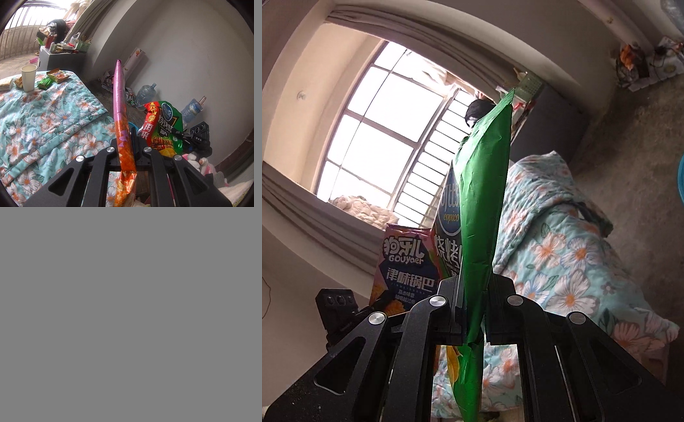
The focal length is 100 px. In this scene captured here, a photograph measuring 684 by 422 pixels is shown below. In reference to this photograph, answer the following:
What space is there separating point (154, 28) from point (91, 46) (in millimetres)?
1106

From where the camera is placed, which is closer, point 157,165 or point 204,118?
point 157,165

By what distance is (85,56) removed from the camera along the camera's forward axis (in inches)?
47.44

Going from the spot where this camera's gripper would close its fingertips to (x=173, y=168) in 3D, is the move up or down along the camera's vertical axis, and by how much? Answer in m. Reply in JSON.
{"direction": "down", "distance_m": 0.018}

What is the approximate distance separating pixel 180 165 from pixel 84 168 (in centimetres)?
7.8

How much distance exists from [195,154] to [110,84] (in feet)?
4.412

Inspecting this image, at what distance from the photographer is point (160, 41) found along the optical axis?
51.66 inches

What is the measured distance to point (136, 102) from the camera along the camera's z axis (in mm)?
1619

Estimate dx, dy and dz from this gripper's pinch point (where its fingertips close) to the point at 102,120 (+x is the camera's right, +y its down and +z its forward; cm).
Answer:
(-9.7, 1.7, 24.3)

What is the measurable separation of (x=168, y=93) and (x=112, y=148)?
1.712m

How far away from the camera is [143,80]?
1.685 metres

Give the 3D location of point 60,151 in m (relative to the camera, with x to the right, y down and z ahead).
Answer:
(-0.181, 0.122, 0.196)

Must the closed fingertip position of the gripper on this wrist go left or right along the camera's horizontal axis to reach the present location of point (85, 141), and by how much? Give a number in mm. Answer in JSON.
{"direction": "left", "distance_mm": 127}

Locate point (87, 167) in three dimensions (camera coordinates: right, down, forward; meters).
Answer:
(-0.033, 0.051, 0.067)

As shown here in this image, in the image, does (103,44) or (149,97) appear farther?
(149,97)

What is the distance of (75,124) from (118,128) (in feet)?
0.826

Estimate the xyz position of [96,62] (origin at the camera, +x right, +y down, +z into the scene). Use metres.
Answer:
(-0.439, -0.646, 1.270)

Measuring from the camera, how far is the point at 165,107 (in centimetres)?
29.3

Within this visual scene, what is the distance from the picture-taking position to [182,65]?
4.338ft

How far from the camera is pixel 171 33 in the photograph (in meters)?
1.176

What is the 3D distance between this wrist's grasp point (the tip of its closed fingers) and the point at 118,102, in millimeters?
52

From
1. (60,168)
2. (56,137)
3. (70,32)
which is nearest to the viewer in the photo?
(60,168)

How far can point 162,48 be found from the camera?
1.349 metres

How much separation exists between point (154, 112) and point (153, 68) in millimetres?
1503

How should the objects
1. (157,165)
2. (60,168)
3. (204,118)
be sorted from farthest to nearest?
(204,118)
(60,168)
(157,165)

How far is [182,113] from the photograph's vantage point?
1.449 meters
